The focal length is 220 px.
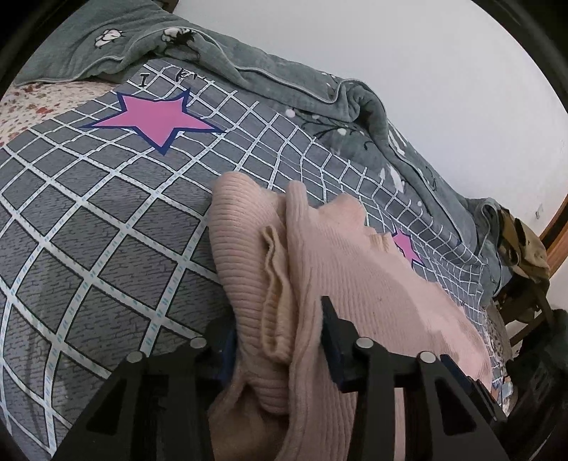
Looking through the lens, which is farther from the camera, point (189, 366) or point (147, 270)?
point (147, 270)

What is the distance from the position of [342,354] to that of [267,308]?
0.045 meters

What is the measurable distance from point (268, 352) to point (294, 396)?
24 millimetres

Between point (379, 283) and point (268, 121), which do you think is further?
point (268, 121)

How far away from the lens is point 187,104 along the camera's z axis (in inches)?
10.33

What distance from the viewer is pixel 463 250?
451mm

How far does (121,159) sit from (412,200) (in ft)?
1.809

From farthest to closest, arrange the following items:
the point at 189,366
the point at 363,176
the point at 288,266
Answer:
the point at 363,176 > the point at 288,266 > the point at 189,366

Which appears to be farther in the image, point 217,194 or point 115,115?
point 115,115

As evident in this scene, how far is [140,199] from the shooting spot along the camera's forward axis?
0.126 m

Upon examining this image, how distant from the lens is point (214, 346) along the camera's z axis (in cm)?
7.7

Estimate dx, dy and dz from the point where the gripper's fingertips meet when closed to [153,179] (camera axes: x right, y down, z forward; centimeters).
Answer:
(-9.9, -8.7, 1.3)

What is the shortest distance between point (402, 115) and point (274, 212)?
824 mm

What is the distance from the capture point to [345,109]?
14.86 inches

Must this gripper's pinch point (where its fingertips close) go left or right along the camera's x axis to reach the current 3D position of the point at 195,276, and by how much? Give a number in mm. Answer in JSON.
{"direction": "left", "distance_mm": 48}

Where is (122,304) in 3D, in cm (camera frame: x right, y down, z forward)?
(-7.6, 2.8, 8.3)

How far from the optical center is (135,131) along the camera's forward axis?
0.569ft

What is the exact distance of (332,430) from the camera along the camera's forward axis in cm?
7.0

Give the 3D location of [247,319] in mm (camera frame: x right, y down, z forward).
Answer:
(-16, 36, 102)

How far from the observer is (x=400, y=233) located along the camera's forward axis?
1.291 ft

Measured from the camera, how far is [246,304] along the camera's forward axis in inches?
4.20

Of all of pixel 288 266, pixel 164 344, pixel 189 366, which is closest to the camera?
pixel 189 366

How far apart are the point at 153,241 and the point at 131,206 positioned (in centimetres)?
3.3

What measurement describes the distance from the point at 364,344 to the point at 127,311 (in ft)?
0.352

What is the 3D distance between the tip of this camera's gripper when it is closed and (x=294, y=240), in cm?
4.1

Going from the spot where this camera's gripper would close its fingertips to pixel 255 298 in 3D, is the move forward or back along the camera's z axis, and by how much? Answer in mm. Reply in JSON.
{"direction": "back", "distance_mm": 22}

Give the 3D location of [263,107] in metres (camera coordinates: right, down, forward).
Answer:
(-0.029, -0.239, 0.320)
